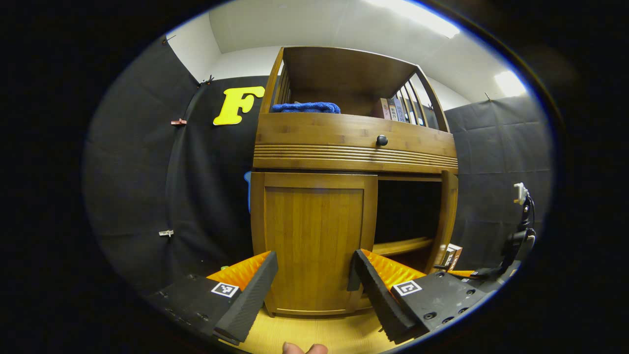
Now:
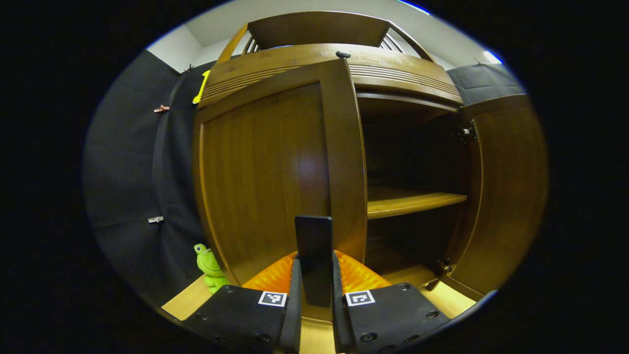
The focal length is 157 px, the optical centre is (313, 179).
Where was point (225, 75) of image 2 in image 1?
[279, 137]
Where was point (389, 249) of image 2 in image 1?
hidden
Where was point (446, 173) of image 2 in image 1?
[432, 222]
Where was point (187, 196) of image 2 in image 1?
[201, 215]
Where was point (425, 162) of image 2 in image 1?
[417, 210]
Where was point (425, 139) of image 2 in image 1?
[421, 193]
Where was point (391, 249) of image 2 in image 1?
hidden
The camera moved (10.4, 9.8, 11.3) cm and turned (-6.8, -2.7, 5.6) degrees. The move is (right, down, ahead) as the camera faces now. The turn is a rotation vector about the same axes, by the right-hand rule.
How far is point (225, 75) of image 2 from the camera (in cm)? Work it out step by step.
Same point in image 1: (279, 137)
Lens distortion: too large to triangulate
Depth by eye ≈ 21.3 cm
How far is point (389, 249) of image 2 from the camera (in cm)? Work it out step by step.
Same point in image 1: hidden, so can't triangulate
Depth by eye ≈ 50.8 cm
